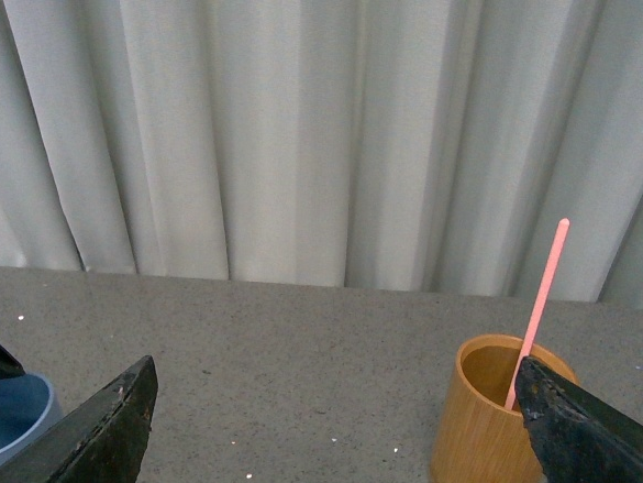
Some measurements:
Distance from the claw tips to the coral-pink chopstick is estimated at 28.3 centimeters.
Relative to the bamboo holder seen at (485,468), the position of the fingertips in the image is higher.
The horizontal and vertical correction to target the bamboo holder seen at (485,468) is 12.8 centimeters right and 20.6 centimeters down.
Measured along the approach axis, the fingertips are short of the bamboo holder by 12.0 centimeters.
